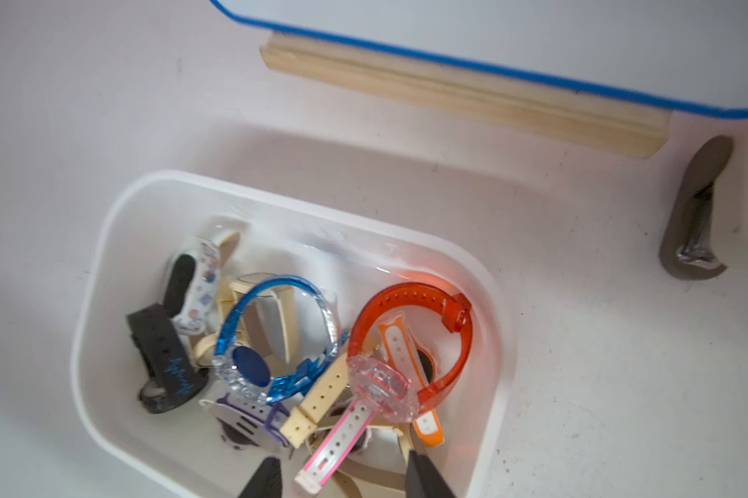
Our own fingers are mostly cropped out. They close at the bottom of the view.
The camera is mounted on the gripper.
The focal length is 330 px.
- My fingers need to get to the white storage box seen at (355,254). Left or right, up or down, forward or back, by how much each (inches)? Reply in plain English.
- It's 0.1 inches to the right, 0.3 inches up and 5.8 inches forward.
